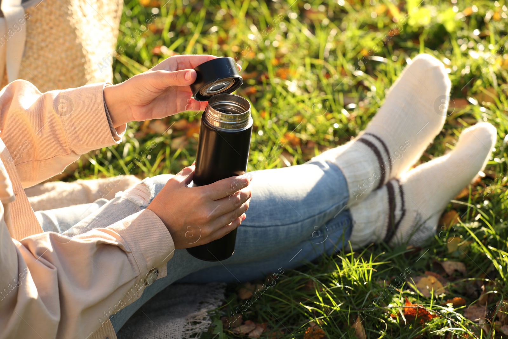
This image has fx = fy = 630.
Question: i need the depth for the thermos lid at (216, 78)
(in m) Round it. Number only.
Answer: 0.71

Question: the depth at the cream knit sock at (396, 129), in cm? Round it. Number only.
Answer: 99

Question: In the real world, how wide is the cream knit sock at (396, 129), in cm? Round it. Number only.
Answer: 9

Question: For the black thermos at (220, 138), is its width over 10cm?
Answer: No

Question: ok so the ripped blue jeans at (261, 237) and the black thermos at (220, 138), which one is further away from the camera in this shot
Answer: ripped blue jeans

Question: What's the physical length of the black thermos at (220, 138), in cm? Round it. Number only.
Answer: 23

